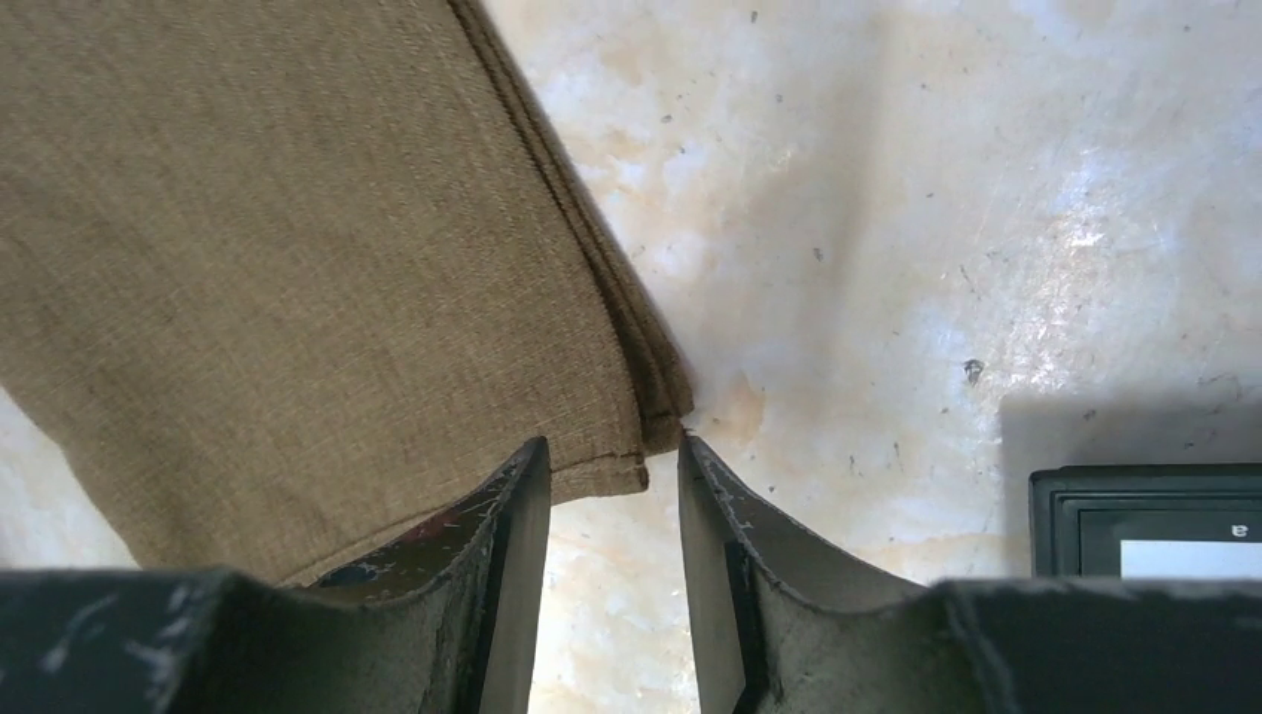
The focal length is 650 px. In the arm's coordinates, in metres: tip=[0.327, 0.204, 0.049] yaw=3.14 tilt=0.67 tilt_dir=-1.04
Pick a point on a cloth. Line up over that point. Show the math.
Cloth: at (322, 298)
Where the gripper would land: (659, 404)
Gap right in the picture ≈ -0.117 m
Gap up in the picture ≈ 0.021 m
Picture right, in the arm's axes = (cos(yaw), sin(yaw)) = (cos(3.14), sin(3.14)) = (-1.000, 0.002)
Picture up, in the arm's axes = (-sin(yaw), cos(yaw)) = (-0.002, -1.000)
Move = gap right * picture right + gap up * picture up = -0.117 * (-1.000, 0.002) + 0.021 * (-0.002, -1.000) = (0.117, -0.021) m
Goal = tip + move = (0.327, 0.204) + (0.117, -0.021) = (0.444, 0.183) m
Length of the move = sqrt(0.117^2 + (-0.021)^2) = 0.119 m
Lined up before moving (within 0.02 m)? 0.119 >= 0.02, so no
